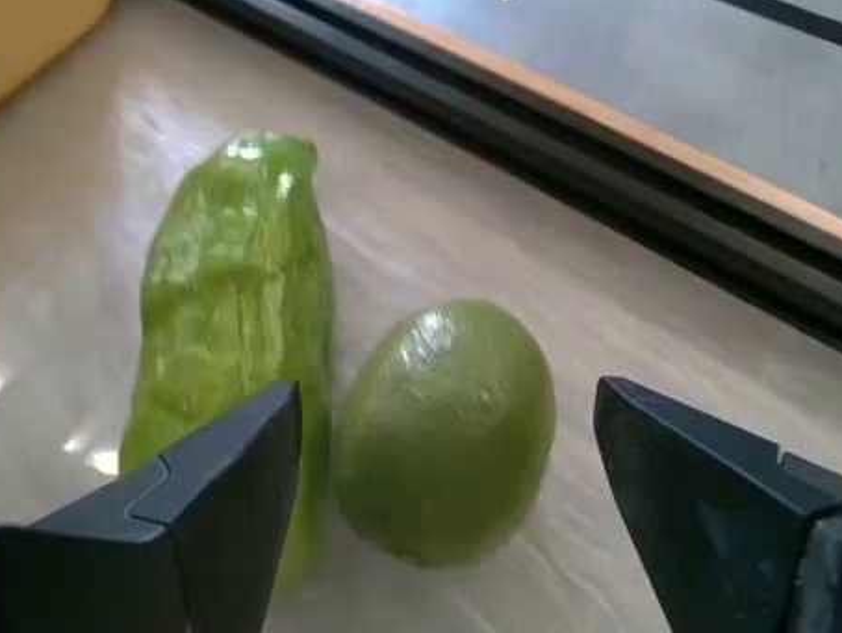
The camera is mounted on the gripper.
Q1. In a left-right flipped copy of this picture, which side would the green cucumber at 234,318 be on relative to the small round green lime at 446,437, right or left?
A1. right

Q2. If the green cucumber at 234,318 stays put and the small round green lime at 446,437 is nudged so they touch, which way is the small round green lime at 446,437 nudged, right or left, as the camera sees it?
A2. left

